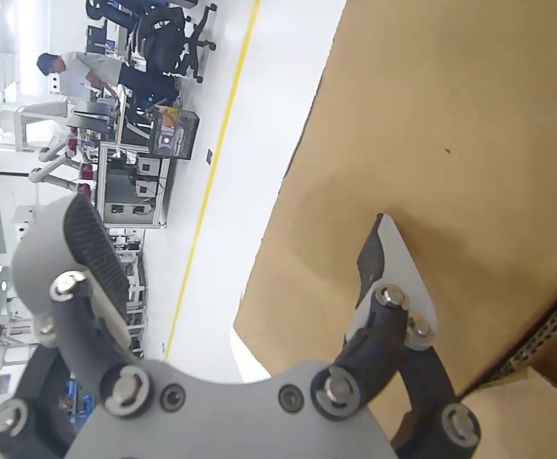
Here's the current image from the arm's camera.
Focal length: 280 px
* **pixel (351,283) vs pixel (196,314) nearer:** pixel (351,283)
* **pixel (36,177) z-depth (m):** 2.86
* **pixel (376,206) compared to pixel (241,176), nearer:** pixel (376,206)
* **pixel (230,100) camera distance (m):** 2.02
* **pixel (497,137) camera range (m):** 0.10
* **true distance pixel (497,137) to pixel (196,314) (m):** 2.72
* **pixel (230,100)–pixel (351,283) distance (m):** 2.16
